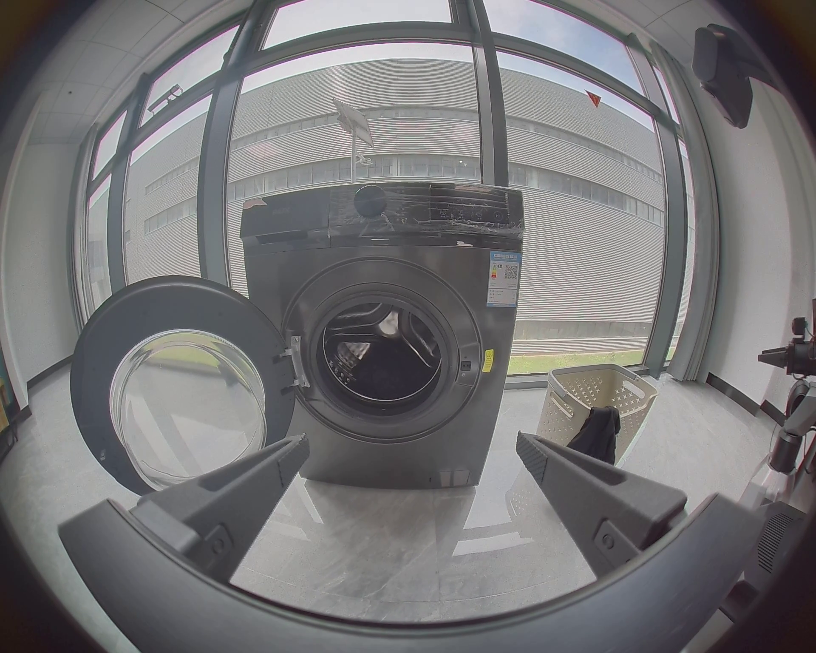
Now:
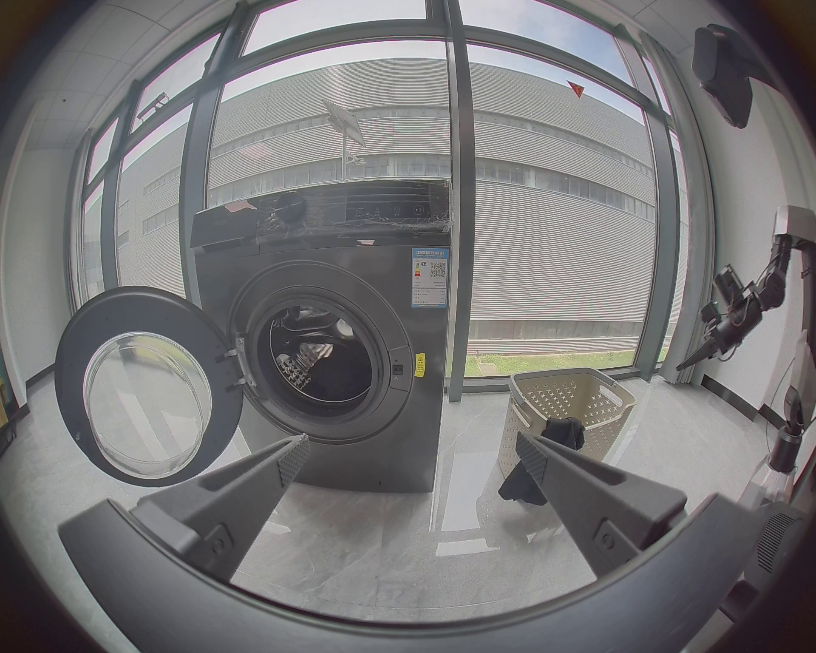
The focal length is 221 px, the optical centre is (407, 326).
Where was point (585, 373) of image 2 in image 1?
[609, 368]
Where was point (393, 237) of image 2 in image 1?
[474, 240]
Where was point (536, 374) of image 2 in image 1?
[567, 370]
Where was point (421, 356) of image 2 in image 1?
[490, 352]
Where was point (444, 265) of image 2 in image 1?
[516, 268]
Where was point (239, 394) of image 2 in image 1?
[293, 396]
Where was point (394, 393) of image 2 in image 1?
[459, 389]
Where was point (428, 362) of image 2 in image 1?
[495, 358]
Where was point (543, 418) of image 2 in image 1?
[587, 408]
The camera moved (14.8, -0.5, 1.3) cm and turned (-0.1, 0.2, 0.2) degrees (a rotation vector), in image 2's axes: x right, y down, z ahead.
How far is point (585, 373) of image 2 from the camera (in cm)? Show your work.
Match in image 1: (609, 368)
Lens distortion: too large to triangulate
Depth by eye ≈ 65.6 cm
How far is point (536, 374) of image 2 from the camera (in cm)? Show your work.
Match in image 1: (567, 370)
Lens distortion: too large to triangulate
Depth by eye ≈ 65.8 cm
